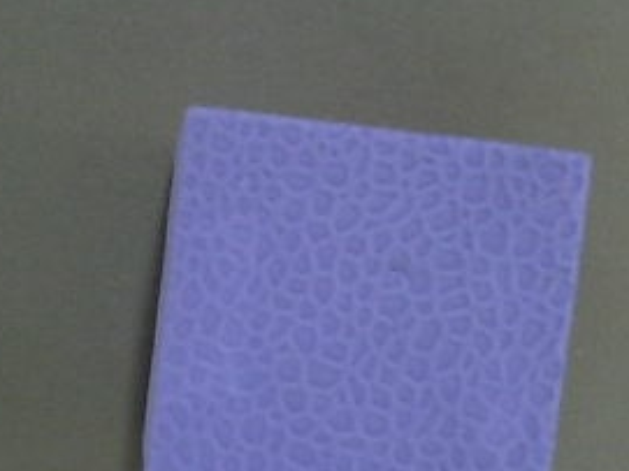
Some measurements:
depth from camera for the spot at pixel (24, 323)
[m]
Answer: 0.210 m.
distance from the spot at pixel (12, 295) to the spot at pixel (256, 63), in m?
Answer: 0.067 m.
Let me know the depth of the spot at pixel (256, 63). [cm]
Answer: 21.7 cm.
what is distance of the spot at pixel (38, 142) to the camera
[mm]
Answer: 210 mm.
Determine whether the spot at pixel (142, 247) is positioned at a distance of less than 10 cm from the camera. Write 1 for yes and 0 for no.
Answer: 0
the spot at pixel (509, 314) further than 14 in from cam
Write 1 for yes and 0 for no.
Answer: 0
